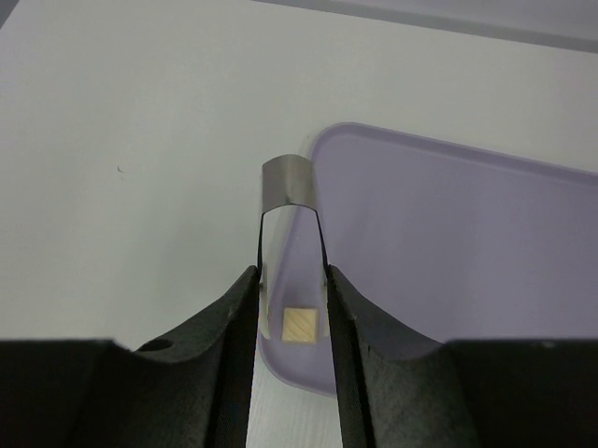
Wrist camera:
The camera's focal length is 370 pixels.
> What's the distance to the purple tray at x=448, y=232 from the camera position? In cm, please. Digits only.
29.6
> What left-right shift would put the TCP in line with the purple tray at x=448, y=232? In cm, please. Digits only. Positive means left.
-12.6
